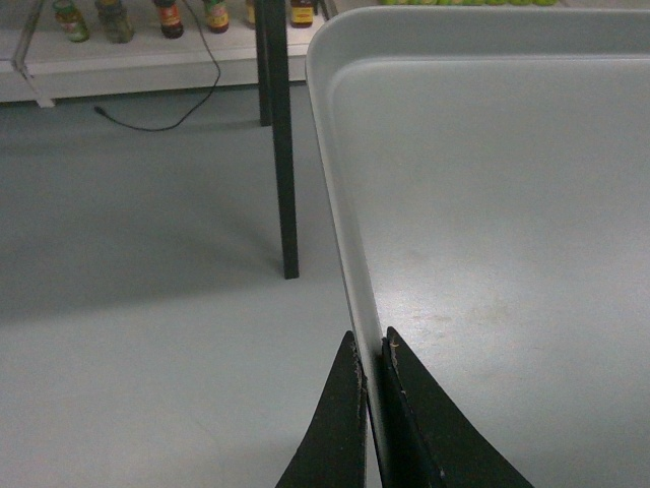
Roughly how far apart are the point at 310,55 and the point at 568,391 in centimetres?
13.0

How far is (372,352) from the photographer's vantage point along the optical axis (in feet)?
0.291

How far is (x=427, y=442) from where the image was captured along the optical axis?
6.6 centimetres

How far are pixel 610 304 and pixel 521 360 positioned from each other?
35mm

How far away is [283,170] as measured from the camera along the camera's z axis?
86.0 cm

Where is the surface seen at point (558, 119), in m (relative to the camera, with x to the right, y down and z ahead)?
(0.087, -0.050, 0.154)

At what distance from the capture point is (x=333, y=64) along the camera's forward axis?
0.151 metres

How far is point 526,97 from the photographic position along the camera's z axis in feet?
0.522

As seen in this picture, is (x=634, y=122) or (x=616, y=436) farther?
(x=634, y=122)

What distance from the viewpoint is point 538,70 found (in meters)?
0.168

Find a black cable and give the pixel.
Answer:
(155, 130)

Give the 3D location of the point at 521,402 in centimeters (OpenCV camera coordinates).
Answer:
(4.8, 3.8, 10.1)

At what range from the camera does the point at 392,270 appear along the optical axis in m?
0.115

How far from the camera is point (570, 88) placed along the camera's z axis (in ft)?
0.540

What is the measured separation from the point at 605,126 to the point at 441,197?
82mm

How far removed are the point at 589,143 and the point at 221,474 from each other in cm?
89.0

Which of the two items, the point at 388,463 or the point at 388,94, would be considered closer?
the point at 388,463
